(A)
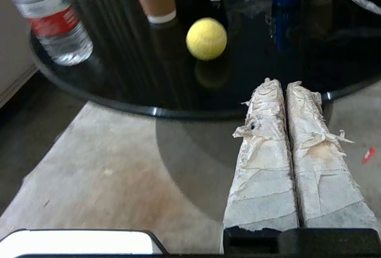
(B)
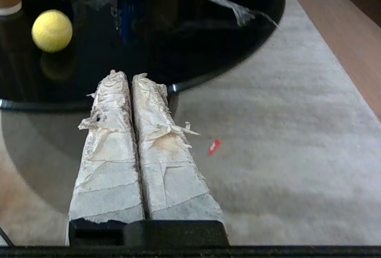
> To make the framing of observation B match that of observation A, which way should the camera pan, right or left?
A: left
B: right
A: left
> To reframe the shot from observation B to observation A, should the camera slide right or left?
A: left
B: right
A: left
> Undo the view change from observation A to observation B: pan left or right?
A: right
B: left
B: left
